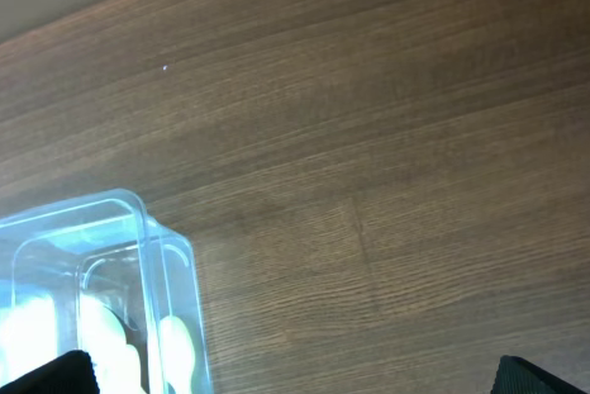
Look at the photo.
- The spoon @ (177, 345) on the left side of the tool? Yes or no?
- Yes
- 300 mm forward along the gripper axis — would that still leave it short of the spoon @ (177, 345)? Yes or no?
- No
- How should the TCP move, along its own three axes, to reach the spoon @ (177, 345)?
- Left: 95 mm, then down: 157 mm, then forward: 189 mm
